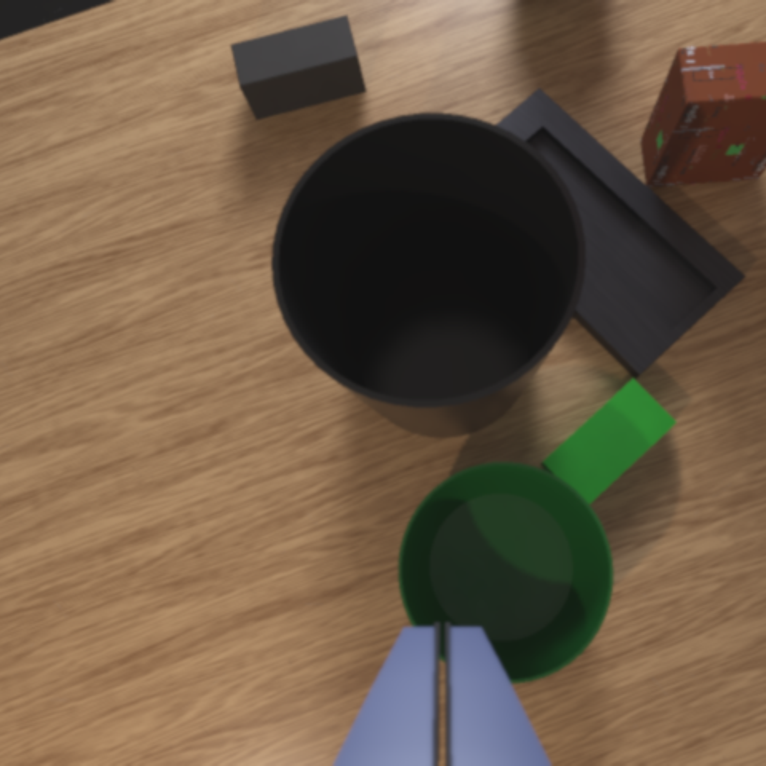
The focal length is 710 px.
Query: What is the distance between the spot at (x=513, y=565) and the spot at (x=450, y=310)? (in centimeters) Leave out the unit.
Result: 15.4
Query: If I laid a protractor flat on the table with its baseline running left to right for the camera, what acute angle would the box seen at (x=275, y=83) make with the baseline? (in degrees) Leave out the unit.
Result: 13
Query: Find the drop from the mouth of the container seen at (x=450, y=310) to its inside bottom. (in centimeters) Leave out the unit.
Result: 14.3
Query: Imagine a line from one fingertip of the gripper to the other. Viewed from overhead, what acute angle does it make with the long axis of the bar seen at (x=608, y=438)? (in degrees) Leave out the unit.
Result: 42
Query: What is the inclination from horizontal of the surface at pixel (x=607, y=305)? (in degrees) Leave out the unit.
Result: 0
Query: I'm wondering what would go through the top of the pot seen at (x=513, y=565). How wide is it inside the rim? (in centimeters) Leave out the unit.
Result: 10.0
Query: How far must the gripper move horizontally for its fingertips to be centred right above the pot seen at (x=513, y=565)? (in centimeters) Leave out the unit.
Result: 1.9
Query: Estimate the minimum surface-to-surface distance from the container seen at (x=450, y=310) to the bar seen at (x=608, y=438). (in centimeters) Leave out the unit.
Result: 3.4
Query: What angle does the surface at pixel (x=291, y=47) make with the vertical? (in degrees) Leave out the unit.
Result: 90
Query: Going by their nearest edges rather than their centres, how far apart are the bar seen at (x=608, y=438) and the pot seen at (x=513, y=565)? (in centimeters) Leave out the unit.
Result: 0.8
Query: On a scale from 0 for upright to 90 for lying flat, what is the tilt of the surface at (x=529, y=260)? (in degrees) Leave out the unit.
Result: 4
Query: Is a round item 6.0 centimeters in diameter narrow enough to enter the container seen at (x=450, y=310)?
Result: Yes
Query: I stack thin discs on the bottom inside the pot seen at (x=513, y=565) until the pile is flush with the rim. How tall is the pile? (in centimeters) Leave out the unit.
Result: 5.4
